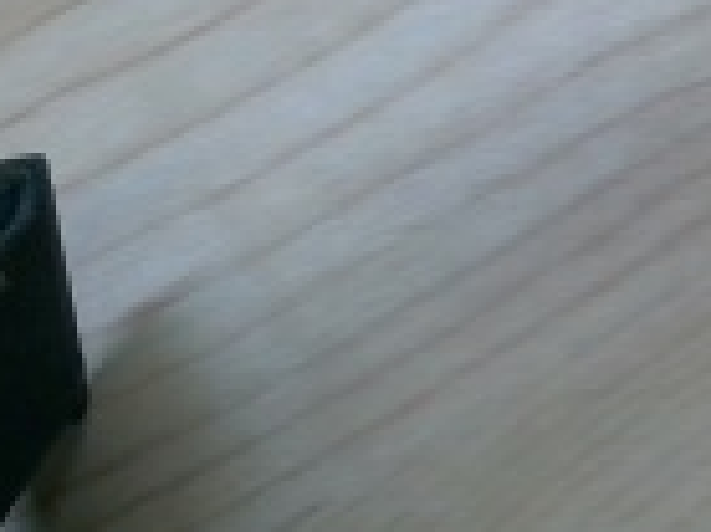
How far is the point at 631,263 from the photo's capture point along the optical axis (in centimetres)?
9.8

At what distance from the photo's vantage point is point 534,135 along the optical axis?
104mm

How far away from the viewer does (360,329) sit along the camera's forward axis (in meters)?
0.100

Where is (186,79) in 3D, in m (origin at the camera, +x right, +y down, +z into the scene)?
(-0.016, -0.018, 0.113)

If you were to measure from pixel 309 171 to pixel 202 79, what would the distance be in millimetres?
15

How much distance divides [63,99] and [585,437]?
6.0cm

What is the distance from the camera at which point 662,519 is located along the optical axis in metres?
0.090

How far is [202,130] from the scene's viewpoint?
0.362 ft

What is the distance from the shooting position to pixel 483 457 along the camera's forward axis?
0.094m

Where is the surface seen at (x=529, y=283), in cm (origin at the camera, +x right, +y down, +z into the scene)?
(1.6, 0.2, 9.9)

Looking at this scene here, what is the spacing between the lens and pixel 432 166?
0.105m

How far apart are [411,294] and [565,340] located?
0.047 feet

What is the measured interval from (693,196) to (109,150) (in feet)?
0.182

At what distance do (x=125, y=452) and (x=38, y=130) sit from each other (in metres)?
0.034

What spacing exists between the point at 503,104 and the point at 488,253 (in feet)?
0.050

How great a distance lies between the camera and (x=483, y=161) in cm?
10.4

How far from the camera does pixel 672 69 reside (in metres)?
0.104

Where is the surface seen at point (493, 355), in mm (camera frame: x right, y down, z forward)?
(12, 8, 97)
